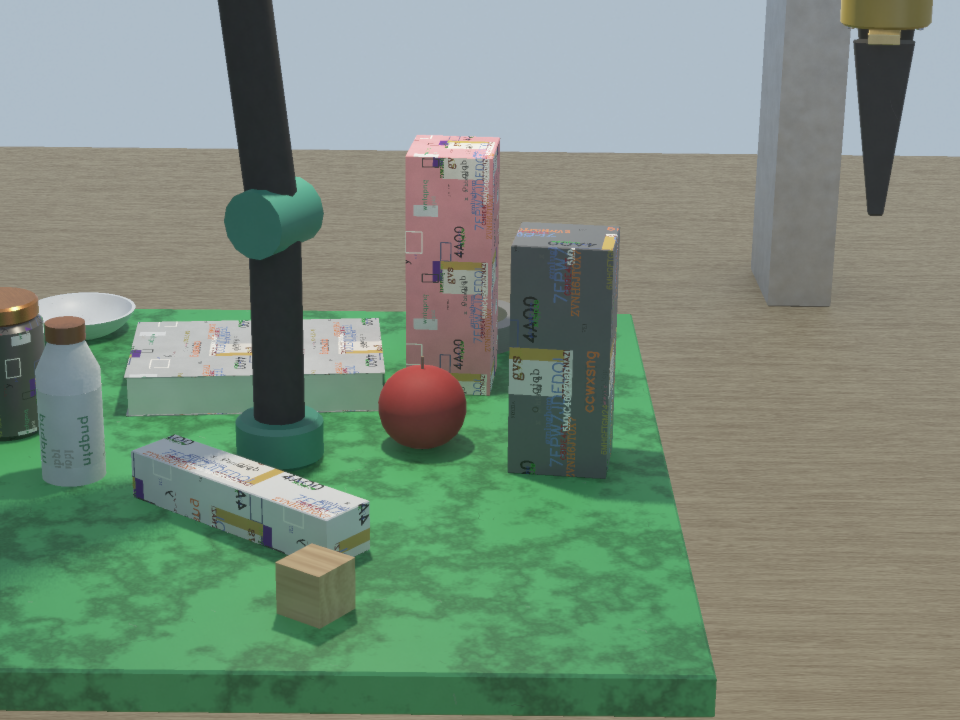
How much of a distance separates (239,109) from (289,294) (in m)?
0.145

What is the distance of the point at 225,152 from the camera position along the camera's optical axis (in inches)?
235.92

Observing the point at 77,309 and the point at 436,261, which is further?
the point at 77,309

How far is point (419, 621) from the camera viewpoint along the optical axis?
127.2 cm

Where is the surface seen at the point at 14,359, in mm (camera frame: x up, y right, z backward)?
(0, -368, -1537)

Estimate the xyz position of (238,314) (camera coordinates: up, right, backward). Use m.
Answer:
(0.044, -0.233, -1.878)

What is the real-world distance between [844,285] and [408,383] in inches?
132.15

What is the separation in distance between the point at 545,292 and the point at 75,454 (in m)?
0.375

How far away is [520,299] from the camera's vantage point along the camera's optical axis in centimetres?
146.2

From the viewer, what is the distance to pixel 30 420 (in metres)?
1.561

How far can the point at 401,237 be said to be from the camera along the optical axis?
510.5 cm

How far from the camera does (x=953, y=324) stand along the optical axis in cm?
446.2

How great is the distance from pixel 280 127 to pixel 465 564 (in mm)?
354

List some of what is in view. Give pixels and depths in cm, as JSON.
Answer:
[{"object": "box", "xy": [562, 349], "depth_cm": 147.0}, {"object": "bowl", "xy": [92, 309], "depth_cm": 185.3}]

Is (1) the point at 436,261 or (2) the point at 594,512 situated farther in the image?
(1) the point at 436,261

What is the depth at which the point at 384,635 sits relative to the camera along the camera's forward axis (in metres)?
1.252

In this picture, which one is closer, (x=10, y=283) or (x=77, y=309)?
(x=77, y=309)

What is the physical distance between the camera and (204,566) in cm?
134.7
